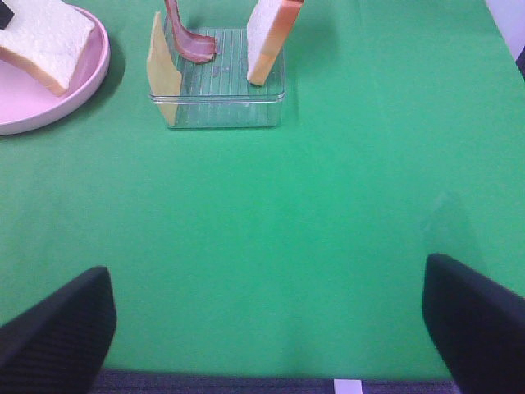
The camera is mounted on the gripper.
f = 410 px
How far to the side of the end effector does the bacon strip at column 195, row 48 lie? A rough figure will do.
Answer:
left 7 cm
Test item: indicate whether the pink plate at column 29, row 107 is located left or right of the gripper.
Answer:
left
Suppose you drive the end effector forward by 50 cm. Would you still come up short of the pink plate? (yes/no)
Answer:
no
